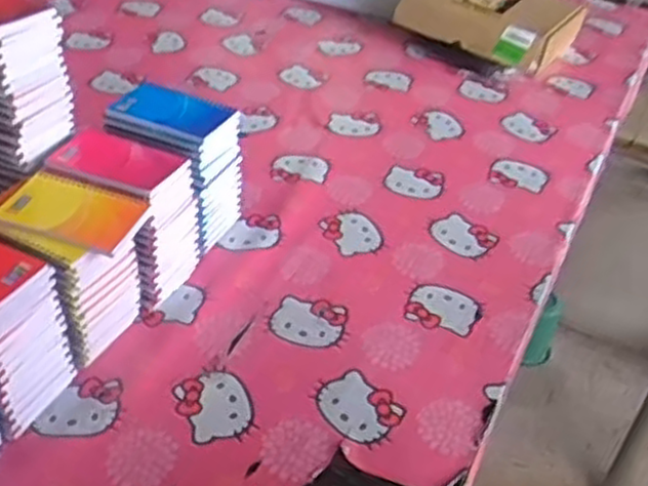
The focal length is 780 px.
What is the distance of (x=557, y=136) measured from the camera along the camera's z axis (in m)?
1.307

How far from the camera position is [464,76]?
1.457m

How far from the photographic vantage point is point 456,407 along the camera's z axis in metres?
0.802

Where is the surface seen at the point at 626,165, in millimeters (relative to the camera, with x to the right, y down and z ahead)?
(816, -209, 2157)

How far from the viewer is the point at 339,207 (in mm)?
1061

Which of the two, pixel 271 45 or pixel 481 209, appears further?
pixel 271 45

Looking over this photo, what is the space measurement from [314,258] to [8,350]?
15.65 inches

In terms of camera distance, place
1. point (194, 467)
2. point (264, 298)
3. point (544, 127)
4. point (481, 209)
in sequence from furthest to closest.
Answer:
1. point (544, 127)
2. point (481, 209)
3. point (264, 298)
4. point (194, 467)

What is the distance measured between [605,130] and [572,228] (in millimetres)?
372

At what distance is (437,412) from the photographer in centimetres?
79.4

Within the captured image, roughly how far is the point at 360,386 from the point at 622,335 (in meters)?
1.768

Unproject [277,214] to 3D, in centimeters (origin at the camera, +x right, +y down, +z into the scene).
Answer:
(-6.1, -3.7, 102.2)

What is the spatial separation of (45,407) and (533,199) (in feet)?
2.393

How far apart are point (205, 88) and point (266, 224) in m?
0.407

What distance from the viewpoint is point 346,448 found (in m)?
0.738

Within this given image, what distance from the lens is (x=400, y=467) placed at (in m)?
0.733

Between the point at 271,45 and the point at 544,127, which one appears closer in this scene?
the point at 544,127

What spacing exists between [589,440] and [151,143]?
62.19 inches

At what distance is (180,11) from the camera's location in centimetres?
153.3

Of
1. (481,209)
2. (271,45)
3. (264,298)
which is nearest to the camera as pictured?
(264,298)

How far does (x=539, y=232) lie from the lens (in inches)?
42.11

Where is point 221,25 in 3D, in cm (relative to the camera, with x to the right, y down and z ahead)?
(-20.0, -42.6, 152.6)

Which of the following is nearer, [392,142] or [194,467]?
[194,467]
